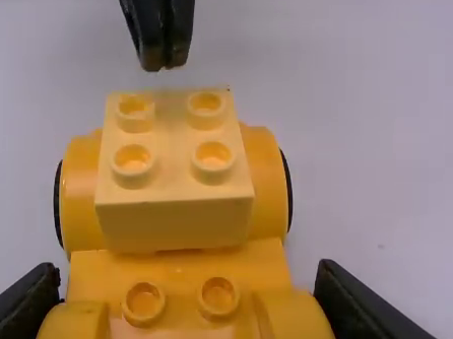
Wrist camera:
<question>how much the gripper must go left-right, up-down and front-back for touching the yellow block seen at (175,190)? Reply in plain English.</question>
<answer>My fingers reach the yellow block seen at (175,190) once I move 3 mm left, 29 mm up and 3 mm back.</answer>
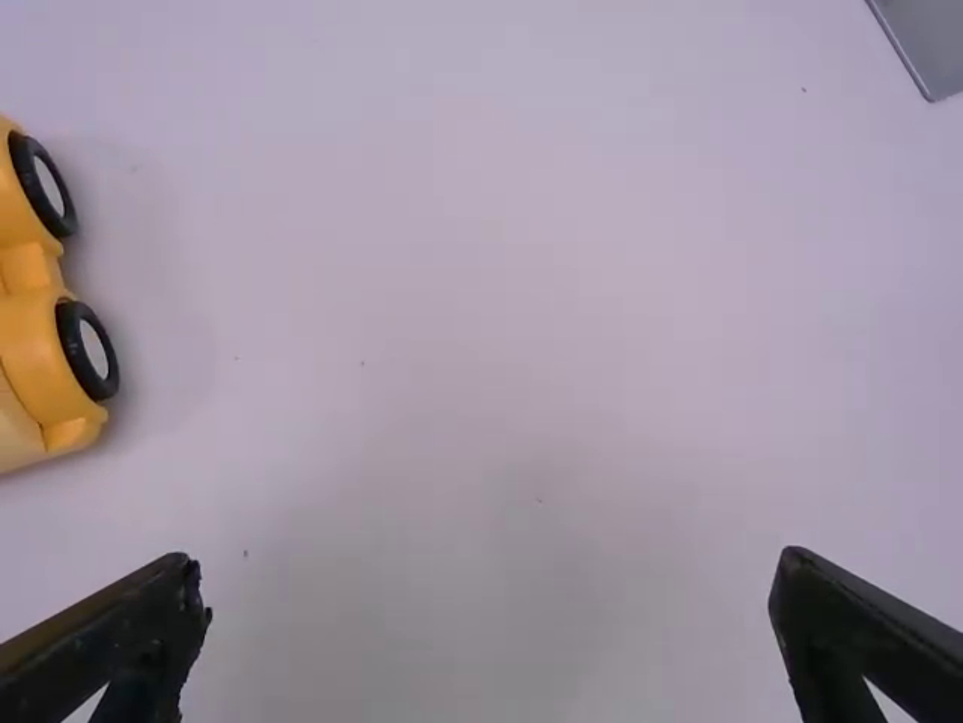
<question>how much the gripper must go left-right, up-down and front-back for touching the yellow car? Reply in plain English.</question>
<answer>My fingers reach the yellow car once I move 98 mm left, 16 mm up and 50 mm forward.</answer>
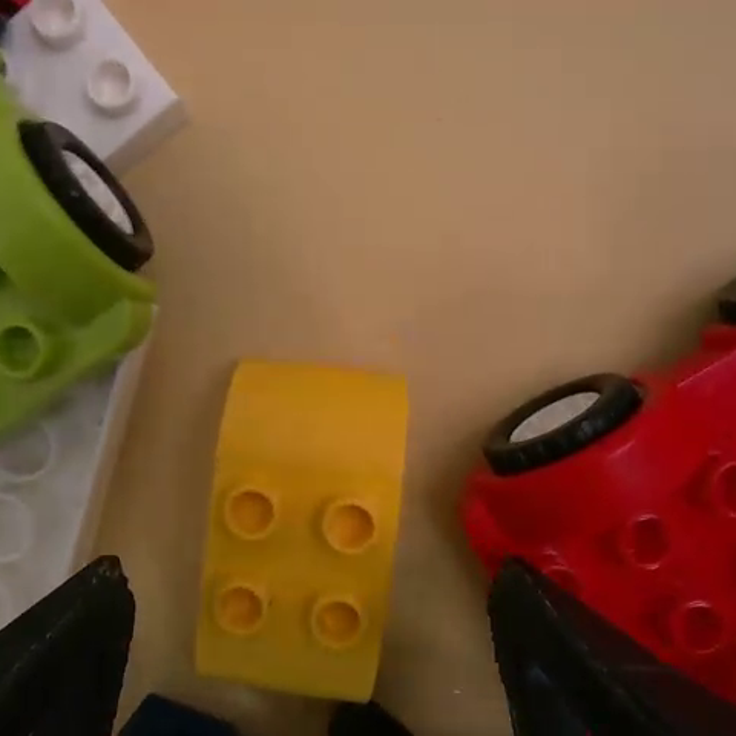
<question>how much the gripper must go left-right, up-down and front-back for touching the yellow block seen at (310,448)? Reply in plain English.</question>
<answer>My fingers reach the yellow block once I move 0 mm right, 17 mm up and 15 mm forward.</answer>
